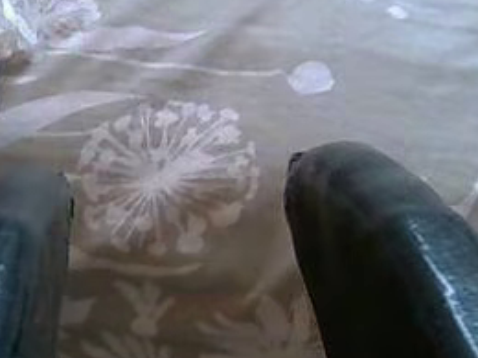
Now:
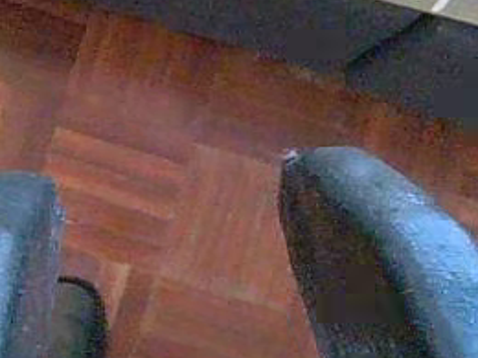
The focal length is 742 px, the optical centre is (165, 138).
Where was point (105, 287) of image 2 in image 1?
out of view
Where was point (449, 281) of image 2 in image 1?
on the gripper
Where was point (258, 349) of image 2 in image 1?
out of view
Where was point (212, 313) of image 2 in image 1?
out of view
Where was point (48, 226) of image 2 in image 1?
on the gripper
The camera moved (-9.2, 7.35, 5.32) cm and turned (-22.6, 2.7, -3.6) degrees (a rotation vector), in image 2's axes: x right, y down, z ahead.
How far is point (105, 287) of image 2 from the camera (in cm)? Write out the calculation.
Same point in image 1: out of view, so can't triangulate
Estimated depth ≈ 68.2 cm
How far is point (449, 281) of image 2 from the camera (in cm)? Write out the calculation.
Same point in image 1: it moves with the camera, so can't triangulate
Estimated depth ≈ 6.4 cm
